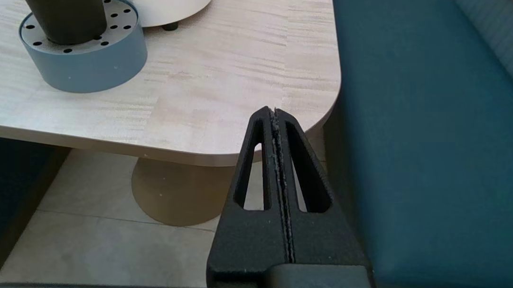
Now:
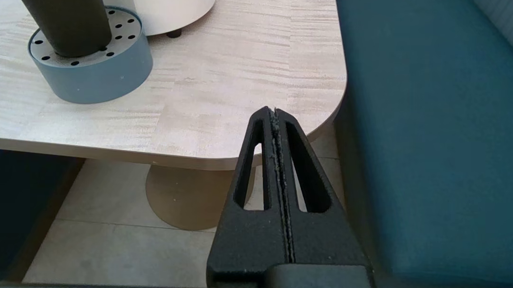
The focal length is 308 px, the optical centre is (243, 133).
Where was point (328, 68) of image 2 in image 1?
[322, 69]
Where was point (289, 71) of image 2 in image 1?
[284, 71]
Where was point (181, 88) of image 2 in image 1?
[176, 82]
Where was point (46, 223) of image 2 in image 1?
[27, 213]
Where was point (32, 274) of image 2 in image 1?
[9, 265]
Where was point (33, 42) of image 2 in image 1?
[25, 27]
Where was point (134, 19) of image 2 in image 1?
[130, 9]
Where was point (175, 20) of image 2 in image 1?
[172, 13]
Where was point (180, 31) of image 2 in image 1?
[176, 24]
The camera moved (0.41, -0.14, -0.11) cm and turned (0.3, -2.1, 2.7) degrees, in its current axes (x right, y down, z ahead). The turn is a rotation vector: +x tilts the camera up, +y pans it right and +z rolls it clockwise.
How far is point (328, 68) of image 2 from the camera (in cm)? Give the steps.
In image 1: (322, 69)
Lens distortion: small
Without the rotation = (322, 69) rotated by (-0.3, 2.1, -2.7) degrees = (331, 66)
Disparity in x = 331 - 328 = 3 px, too small to triangulate
Depth ~ 37.2 cm
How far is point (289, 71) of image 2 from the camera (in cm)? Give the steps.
In image 1: (284, 71)
Lens distortion: small
Without the rotation = (284, 71) rotated by (-0.3, 2.1, -2.7) degrees = (293, 70)
Disparity in x = 293 - 289 = 4 px, too small to triangulate
Depth ~ 36.7 cm
